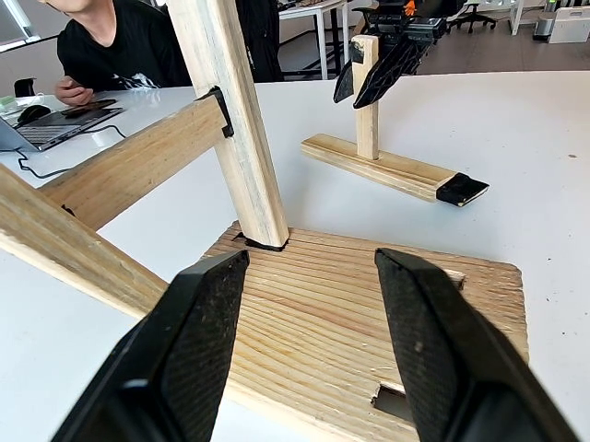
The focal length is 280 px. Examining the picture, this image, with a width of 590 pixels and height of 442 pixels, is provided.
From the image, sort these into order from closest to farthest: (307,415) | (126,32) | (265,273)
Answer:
1. (307,415)
2. (265,273)
3. (126,32)

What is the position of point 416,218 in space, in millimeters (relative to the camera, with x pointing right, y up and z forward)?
(108, 19, 266)

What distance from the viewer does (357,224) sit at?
0.899ft

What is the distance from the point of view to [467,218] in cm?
25.4

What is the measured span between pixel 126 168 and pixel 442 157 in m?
0.323

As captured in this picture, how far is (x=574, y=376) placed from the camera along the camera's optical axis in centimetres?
15.7

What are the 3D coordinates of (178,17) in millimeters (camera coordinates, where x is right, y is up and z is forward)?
(-68, 121, 152)

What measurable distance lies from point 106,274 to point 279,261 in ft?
0.427

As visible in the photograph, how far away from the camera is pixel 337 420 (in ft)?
0.463

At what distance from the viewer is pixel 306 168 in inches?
14.28

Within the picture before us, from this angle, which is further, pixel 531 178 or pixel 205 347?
pixel 531 178

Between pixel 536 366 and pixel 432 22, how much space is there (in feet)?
0.899

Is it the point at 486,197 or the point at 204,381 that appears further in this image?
the point at 486,197

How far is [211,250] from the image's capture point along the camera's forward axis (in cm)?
23.3

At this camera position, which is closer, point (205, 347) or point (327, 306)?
point (205, 347)

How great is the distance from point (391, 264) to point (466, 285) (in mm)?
134

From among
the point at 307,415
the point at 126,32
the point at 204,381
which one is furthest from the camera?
the point at 126,32

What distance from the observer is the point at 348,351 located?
0.167m

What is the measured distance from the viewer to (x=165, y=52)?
83.1cm

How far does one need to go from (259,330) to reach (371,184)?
20.8 cm

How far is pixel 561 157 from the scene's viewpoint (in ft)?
0.969

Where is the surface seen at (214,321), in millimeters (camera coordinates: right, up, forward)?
(-23, -21, 71)

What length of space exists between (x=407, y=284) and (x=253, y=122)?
15.0 cm
